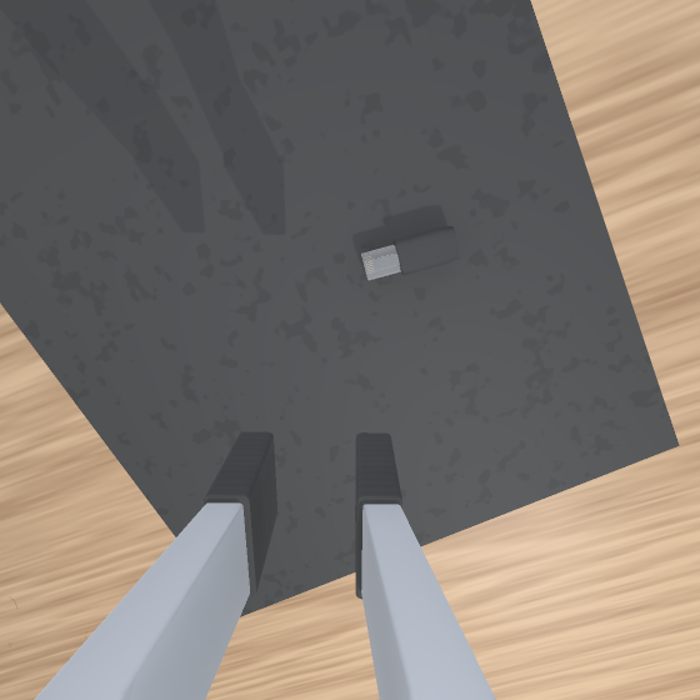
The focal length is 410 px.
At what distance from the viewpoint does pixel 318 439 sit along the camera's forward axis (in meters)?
0.22

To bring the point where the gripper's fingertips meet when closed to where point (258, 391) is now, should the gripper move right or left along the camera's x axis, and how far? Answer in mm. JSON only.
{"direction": "left", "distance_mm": 37}

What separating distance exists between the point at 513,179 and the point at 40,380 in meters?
0.25

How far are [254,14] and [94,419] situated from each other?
0.660 feet

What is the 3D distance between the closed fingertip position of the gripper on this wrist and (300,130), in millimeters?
141

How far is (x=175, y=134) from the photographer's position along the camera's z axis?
177 millimetres

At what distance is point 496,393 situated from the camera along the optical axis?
0.676 ft

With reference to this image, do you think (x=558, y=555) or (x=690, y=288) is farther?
(x=558, y=555)

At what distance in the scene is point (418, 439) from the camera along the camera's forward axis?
21.5 centimetres

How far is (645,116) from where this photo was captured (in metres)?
0.17

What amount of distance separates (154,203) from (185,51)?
6.1 centimetres

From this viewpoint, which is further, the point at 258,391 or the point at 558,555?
the point at 558,555

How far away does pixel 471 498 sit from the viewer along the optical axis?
0.734 ft

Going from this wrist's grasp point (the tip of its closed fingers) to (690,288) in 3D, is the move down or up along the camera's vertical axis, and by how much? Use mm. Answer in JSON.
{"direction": "up", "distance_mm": 63}

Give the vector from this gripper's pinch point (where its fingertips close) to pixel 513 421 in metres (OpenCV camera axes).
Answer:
(0.092, 0.001, 0.094)

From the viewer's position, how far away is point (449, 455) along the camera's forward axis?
21.7cm

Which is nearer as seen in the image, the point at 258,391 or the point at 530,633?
the point at 258,391

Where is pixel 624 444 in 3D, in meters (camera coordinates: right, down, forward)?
(0.140, 0.048, 0.212)

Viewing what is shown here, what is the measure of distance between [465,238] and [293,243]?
0.254 ft

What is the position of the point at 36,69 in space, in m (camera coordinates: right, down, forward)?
(-0.129, -0.116, 0.171)

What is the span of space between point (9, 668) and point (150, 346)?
25.4 cm

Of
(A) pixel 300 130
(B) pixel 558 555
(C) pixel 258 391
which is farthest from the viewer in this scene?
(B) pixel 558 555

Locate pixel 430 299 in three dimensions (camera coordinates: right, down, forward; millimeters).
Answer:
(38, -24, 194)

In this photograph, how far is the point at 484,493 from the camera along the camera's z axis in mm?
223

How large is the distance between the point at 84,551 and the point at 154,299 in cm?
16.2

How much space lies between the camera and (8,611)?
0.26 metres

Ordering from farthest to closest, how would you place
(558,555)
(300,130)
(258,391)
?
(558,555)
(258,391)
(300,130)
